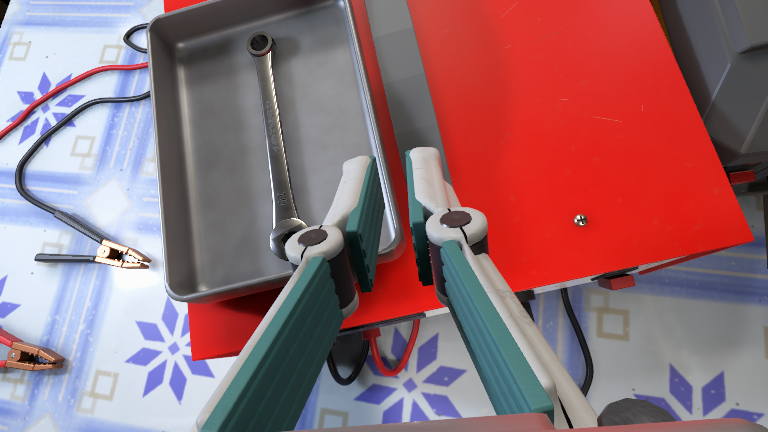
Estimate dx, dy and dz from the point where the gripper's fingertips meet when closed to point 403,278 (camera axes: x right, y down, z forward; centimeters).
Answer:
(0.6, 3.9, 6.2)

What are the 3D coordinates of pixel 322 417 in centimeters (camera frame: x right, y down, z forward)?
(-4.9, 16.1, 36.2)

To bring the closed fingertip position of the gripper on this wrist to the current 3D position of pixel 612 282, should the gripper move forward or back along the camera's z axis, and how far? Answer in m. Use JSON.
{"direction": "forward", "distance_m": 0.100}

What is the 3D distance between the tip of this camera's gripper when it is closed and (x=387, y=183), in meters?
0.047

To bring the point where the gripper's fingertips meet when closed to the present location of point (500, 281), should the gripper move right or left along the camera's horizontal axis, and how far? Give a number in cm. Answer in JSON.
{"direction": "right", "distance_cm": 2.4}

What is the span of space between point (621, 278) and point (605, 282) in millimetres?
11

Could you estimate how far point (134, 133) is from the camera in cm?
45.6

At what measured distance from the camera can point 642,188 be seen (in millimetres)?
228

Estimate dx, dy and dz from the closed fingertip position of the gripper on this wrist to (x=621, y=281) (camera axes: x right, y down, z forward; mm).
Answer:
(139, 46, 99)

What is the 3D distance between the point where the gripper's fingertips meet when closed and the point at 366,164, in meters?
0.017

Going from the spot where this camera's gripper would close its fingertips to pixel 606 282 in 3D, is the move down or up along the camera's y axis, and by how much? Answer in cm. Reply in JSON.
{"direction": "down", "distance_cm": 4.8}

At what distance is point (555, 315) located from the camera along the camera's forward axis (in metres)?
0.356

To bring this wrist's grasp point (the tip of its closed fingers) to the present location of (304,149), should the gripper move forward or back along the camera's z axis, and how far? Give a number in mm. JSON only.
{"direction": "forward", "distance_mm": 85}

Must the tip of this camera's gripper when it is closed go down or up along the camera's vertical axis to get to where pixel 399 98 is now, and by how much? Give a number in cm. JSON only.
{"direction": "up", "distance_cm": 5.5}

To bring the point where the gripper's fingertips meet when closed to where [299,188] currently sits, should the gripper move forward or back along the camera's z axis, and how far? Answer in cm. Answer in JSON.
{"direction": "forward", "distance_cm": 8.0}

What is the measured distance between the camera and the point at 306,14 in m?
0.280

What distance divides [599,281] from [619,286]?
1.9cm

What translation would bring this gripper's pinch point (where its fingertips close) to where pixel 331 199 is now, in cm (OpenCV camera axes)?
(-3.3, -0.2, 7.5)

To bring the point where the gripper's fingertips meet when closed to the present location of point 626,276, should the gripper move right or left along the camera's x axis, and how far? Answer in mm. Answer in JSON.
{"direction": "right", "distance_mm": 142}
